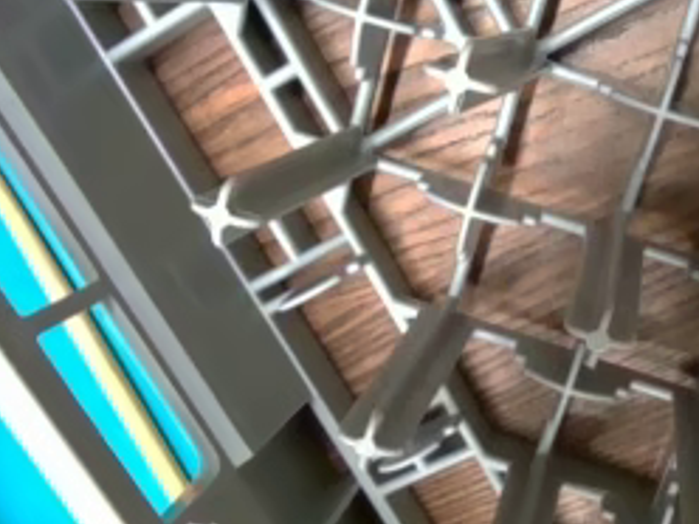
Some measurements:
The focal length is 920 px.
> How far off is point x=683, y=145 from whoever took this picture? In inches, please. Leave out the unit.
9.2
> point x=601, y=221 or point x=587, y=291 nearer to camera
point x=587, y=291
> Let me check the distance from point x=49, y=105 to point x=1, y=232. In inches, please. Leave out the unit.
3.2
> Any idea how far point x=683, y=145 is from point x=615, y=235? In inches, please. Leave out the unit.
1.5
